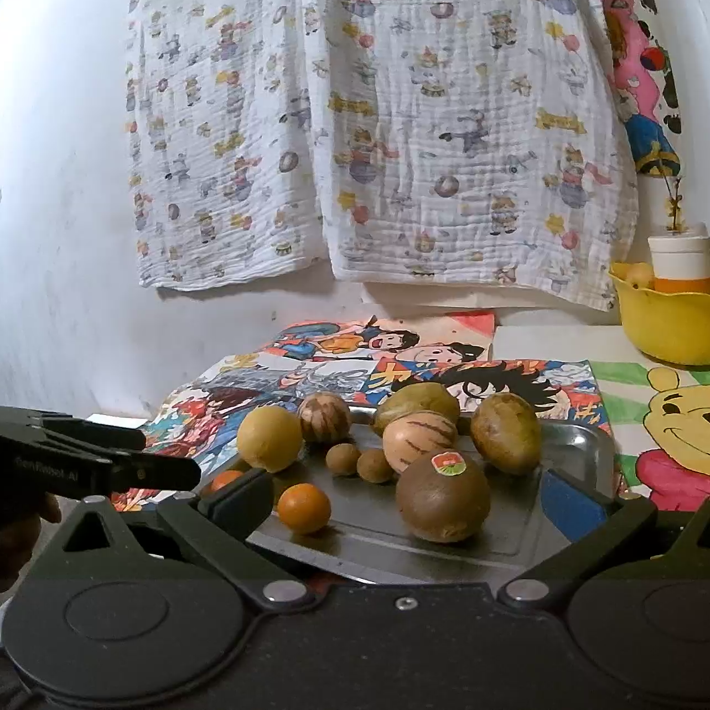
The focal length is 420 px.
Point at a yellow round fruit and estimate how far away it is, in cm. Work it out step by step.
Location: (270, 438)
Opposite edges: (240, 425), (300, 452)
Span in pixels = √((300 − 240)² + (452 − 425)²) = 66 px
Actual span ≈ 5.5 cm
Distance = focal length × actual span ÷ span in pixels = 420 × 5.5 ÷ 66 = 35.0 cm
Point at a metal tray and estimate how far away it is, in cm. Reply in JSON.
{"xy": [585, 434], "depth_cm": 31.9}
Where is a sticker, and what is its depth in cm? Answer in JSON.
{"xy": [449, 464], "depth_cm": 23.9}
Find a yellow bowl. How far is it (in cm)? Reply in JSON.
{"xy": [682, 323], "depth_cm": 37.8}
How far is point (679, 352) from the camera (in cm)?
40.3
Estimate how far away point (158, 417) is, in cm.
45.4
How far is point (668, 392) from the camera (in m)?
0.38
